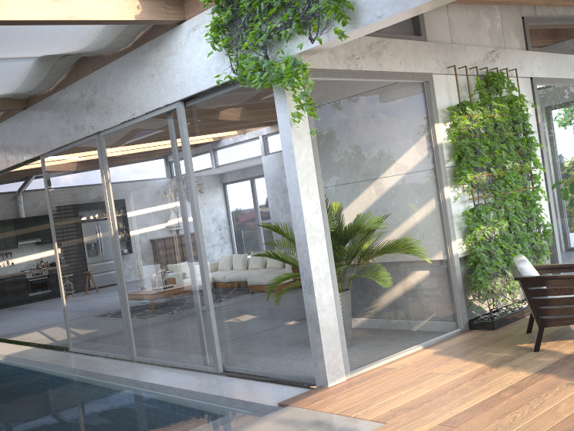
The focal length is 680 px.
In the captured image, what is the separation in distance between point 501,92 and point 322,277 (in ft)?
11.0

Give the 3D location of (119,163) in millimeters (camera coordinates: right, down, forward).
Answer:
(-1900, -595, 7926)

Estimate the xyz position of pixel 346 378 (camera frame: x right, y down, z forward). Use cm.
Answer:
(50, 137, 578)

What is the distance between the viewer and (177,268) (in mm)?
7244

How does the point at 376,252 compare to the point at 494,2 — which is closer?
the point at 376,252

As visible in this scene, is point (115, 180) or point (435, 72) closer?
point (435, 72)

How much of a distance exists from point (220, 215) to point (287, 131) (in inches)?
55.3

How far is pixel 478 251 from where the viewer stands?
681cm

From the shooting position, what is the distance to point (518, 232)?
24.3ft

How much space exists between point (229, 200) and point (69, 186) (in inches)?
133

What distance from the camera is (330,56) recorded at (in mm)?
5966

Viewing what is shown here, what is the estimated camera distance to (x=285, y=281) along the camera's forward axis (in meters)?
6.03

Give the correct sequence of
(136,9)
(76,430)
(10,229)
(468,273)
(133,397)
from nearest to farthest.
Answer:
(76,430) → (136,9) → (133,397) → (468,273) → (10,229)

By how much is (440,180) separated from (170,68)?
9.60 feet

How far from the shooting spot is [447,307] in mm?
6808

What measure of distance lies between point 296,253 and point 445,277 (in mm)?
1810

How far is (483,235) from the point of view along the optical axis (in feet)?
23.0

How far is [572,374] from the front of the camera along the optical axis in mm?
4909

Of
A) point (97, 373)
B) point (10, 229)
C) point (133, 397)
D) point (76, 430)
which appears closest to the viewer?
point (76, 430)

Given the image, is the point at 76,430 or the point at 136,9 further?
the point at 136,9

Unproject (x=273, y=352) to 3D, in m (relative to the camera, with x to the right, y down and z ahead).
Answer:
(-0.12, 1.25, 6.29)

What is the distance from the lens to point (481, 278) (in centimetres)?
682

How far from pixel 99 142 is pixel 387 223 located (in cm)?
380
